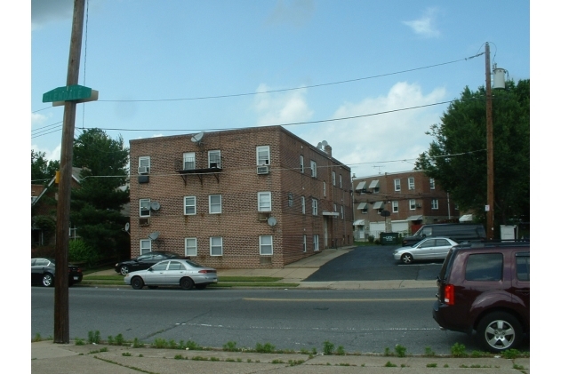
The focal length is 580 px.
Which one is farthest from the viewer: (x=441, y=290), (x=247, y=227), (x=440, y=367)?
(x=247, y=227)

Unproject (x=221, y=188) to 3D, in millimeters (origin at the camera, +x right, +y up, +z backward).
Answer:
(-3596, -109, -35281)

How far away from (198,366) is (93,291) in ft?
54.5

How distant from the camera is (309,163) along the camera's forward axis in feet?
132

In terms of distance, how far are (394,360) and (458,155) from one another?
2773cm

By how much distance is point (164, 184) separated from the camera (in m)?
37.0

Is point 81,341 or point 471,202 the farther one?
point 471,202

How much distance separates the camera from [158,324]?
14758mm

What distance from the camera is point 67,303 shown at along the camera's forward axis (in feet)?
38.5

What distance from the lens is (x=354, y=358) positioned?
9.69 meters

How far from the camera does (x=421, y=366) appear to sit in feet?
28.5

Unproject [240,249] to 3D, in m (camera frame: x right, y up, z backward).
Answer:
(-2.40, -3.74, -34.59)

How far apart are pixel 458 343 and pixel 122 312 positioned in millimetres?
10443

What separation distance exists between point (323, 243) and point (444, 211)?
97.3ft

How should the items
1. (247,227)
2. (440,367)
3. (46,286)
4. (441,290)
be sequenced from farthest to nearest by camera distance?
(247,227), (46,286), (441,290), (440,367)

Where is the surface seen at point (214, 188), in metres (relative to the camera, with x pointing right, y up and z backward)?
(-4.05, -0.11, -35.47)

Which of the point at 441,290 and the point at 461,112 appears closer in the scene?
the point at 441,290

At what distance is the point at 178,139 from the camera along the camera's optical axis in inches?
1435

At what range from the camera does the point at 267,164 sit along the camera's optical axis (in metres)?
34.0

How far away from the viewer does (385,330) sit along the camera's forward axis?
12641mm

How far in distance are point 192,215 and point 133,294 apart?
45.4ft

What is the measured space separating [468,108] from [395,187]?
3481 cm

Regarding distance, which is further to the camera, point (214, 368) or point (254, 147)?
point (254, 147)
